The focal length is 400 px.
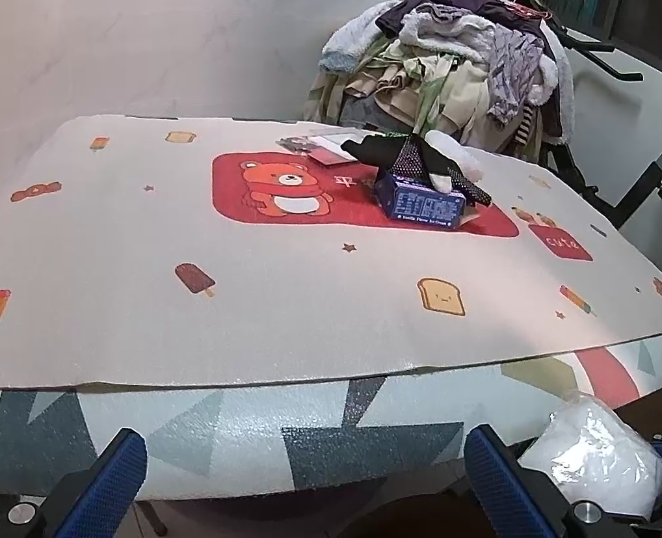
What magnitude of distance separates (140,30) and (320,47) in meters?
0.58

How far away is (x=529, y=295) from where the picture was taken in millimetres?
371

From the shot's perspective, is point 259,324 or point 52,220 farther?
point 52,220

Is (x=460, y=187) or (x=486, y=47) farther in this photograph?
(x=486, y=47)

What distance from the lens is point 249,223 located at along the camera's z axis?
0.37 meters

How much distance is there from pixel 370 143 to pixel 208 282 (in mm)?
258

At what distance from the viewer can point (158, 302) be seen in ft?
0.87

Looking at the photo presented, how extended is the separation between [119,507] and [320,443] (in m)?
0.15

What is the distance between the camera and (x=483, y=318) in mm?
325

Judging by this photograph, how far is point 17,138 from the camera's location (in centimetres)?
87.1

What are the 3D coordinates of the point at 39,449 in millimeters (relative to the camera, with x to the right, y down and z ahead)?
(-163, 97, 163)

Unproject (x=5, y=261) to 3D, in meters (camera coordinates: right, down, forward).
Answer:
(-0.274, -0.015, 0.258)

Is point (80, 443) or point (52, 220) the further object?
point (52, 220)

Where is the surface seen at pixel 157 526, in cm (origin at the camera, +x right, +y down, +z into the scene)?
(-26.9, 39.8, 48.9)

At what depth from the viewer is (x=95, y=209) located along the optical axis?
340 millimetres

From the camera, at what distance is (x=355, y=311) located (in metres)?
0.30

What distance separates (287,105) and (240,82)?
0.622 feet

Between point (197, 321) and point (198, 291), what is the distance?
3.0 cm

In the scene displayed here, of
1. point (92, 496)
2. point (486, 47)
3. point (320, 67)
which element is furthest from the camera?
point (320, 67)

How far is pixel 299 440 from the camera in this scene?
210mm

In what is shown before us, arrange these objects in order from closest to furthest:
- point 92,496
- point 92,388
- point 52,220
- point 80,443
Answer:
point 92,496 → point 80,443 → point 92,388 → point 52,220

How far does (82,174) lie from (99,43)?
0.80 m

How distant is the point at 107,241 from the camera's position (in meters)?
0.31
